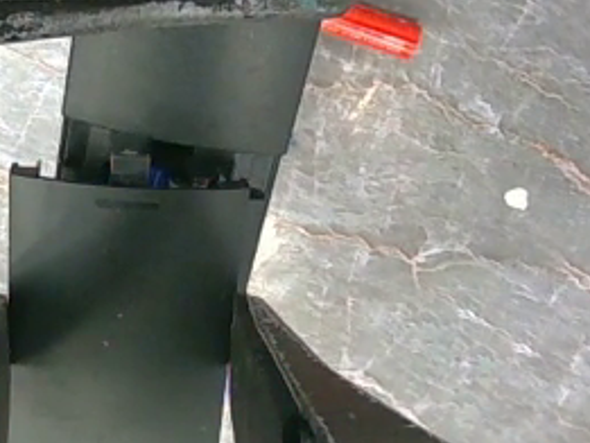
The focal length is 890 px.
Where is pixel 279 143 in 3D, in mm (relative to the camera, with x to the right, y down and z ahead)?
(-3, -13, 146)

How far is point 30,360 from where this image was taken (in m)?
0.143

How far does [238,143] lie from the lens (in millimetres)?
143

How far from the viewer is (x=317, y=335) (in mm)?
297

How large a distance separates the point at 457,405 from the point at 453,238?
59 mm

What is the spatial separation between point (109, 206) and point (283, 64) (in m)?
0.035

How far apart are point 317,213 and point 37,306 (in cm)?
15.2

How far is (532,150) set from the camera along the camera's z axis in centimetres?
28.0

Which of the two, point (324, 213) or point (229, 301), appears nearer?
point (229, 301)

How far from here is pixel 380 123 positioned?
27.5 cm

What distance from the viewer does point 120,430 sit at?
0.495 ft

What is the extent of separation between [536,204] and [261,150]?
16.1 centimetres

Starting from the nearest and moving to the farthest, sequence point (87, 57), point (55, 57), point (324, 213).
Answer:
point (87, 57) < point (55, 57) < point (324, 213)

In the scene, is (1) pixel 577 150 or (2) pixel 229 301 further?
(1) pixel 577 150

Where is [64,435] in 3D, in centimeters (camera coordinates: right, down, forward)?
(-4.0, 3.7, 15.0)

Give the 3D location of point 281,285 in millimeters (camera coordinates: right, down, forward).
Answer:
(-5, 21, 291)

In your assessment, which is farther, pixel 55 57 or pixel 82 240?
pixel 55 57

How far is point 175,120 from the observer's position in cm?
14.0

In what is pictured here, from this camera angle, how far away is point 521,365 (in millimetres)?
303

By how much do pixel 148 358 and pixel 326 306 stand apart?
0.499 feet

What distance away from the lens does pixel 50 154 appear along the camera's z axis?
27.3 centimetres

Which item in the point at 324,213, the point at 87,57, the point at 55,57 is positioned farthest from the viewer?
the point at 324,213

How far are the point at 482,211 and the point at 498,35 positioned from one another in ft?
0.176
